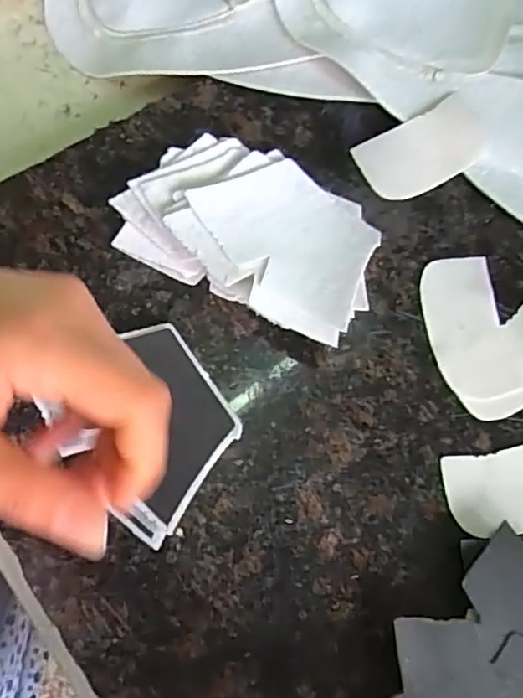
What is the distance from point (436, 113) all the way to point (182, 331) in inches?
8.36

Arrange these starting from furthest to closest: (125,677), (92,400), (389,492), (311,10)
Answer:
(311,10) > (389,492) > (125,677) > (92,400)

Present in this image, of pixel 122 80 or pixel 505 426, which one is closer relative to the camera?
pixel 505 426

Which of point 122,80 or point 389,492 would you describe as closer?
point 389,492

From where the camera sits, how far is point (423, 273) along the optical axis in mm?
349

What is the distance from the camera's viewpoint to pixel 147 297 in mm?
324

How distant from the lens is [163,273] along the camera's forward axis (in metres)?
0.328

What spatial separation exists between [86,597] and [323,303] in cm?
18.4

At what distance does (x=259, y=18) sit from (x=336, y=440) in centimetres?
27.0

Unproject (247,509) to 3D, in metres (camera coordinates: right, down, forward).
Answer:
(-0.007, 0.082, 0.300)

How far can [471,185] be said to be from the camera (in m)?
0.365

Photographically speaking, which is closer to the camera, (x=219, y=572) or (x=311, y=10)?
(x=219, y=572)

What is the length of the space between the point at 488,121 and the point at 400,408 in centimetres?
19.4

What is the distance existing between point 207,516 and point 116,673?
0.263 ft

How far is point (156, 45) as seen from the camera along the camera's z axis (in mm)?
367

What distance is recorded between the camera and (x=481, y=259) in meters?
0.354

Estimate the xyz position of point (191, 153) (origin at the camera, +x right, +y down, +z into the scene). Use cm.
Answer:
(-3.9, -10.9, 32.7)

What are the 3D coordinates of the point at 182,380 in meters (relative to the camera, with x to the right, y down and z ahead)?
(-0.042, 0.017, 0.307)

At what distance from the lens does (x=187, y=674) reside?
0.908 ft

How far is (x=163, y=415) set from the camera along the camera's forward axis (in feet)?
0.638

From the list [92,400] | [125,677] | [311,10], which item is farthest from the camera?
[311,10]

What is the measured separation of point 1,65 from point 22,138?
0.058 meters

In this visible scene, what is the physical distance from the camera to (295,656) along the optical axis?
28.4 centimetres
